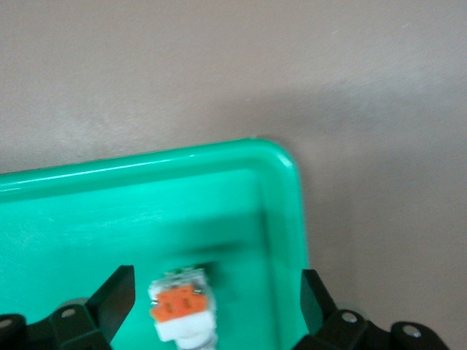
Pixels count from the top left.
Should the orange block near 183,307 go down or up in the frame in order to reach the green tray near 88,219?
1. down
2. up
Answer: 2
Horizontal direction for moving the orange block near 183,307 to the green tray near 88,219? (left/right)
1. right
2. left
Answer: 2
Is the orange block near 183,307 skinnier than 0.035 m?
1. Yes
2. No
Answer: 1
